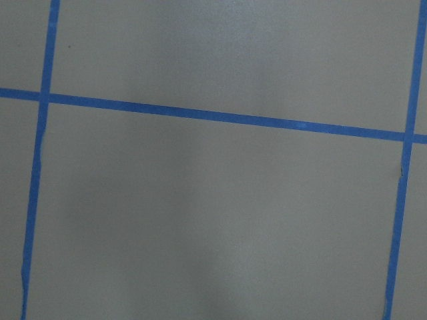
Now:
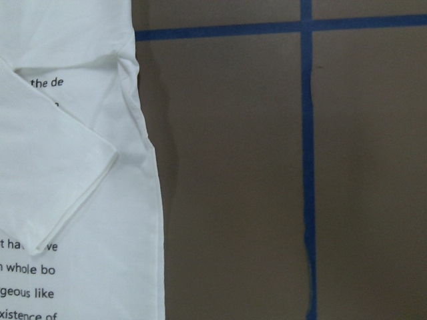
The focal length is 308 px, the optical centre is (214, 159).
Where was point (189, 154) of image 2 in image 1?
out of view
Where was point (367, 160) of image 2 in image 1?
[78, 212]
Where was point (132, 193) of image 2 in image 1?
out of view
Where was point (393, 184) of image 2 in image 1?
[95, 232]
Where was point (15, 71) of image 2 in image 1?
out of view
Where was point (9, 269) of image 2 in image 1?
out of view
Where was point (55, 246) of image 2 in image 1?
out of view
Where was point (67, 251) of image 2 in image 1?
out of view
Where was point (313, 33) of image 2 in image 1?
[50, 104]
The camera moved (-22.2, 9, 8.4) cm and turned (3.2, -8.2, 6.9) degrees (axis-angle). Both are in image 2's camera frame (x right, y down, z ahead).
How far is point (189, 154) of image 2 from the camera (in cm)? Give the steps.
Same point in image 1: out of view, so can't triangulate
Depth ≈ 28.4 cm
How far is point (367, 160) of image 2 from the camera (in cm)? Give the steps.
Same point in image 1: (78, 212)
Lens distortion: small
With the camera's turn undone = (78, 212) rotated by (-3.2, 8.2, -6.9) degrees = (134, 240)
Disparity in x = 134 − 367 = -233 px
Pixels from centre = 134 − 214 = -80 px
Depth = (focal length × move right − pixels from centre × move ahead) ÷ disparity = (308 × (-22.2) − (-80) × 8.4) ÷ (-233) = (-6837.6 − (-672)) ÷ (-233) = -6165.6 ÷ (-233) = 26.5 cm
